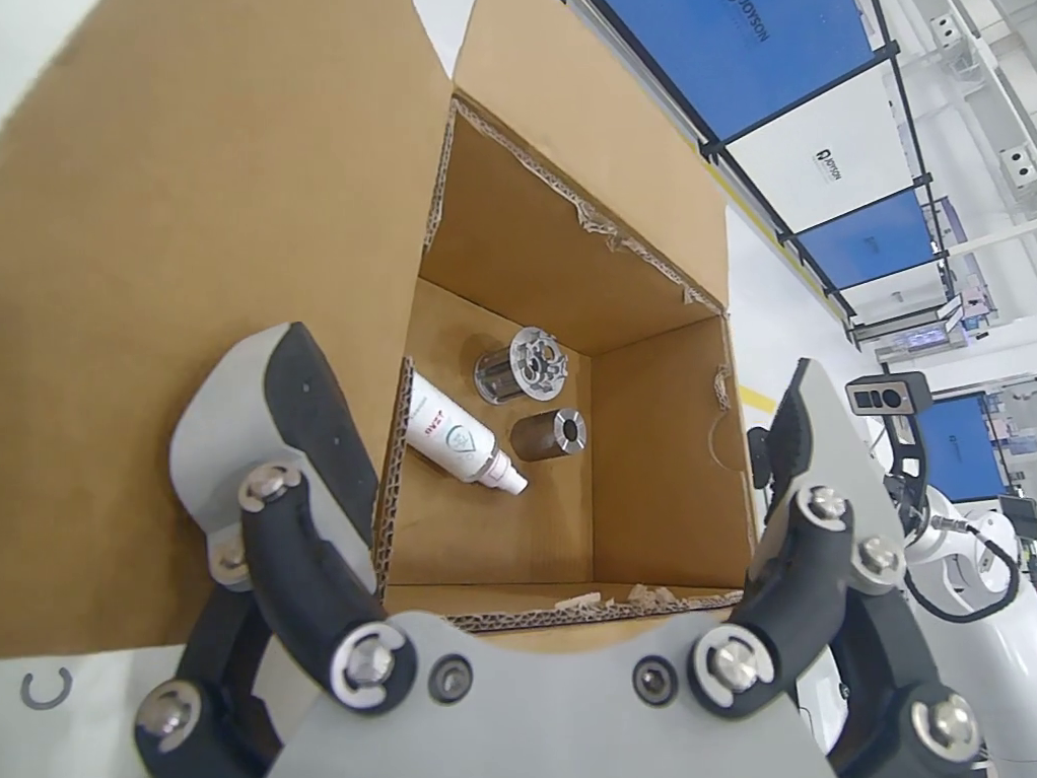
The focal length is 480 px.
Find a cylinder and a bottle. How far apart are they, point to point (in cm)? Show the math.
Cylinder: at (547, 436), depth ≈ 37.5 cm
Bottle: at (443, 432), depth ≈ 31.3 cm
Difference across the image ≈ 6.8 cm
Depth difference = 37.5 − 31.3 = 6.2 cm
Distance = √(difference across the image² + depth difference²) = √(6.8² + 6.2²) = 9.2 cm
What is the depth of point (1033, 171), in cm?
476.2
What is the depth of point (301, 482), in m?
0.081
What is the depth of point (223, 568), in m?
0.076
